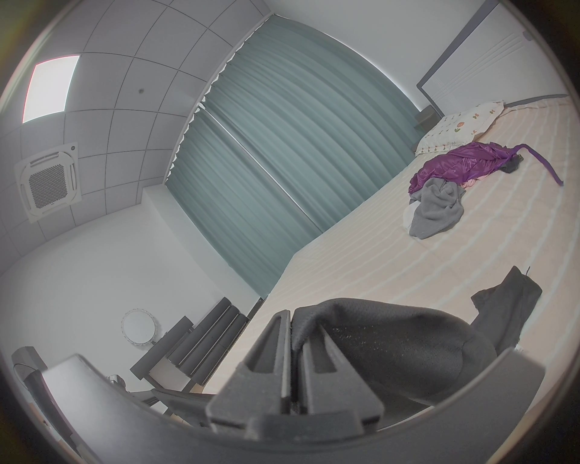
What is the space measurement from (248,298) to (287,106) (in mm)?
2798

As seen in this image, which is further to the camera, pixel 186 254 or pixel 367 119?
pixel 186 254

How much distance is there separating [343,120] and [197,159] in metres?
2.072

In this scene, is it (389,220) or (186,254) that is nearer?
(389,220)

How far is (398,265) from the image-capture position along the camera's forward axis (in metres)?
0.393

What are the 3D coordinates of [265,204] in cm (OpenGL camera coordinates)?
(-30.0, 34.3, -194.9)

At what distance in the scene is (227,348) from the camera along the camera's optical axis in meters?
1.734

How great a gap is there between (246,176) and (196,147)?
3.392 ft

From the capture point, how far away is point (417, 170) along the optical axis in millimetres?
794

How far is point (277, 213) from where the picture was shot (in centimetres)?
193.9

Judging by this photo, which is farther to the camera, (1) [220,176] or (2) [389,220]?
(1) [220,176]

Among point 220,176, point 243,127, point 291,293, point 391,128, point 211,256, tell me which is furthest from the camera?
point 211,256

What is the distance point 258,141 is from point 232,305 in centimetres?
234.8

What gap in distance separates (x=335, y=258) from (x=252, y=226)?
61.37 inches

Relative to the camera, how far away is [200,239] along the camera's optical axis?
8.033 feet

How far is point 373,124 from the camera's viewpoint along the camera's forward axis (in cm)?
125.3

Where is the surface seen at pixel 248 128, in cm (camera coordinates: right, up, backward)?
(-50.2, 124.6, -164.6)

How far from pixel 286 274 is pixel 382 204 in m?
0.892

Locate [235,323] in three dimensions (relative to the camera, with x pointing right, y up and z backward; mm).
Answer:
(-814, -1369, -2074)

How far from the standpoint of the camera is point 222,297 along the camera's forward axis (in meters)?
2.252

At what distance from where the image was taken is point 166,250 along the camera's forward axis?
2.188 metres

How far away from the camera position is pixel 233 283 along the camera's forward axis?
2.453 meters

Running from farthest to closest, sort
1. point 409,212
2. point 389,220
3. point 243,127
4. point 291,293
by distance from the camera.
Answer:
point 243,127
point 291,293
point 389,220
point 409,212
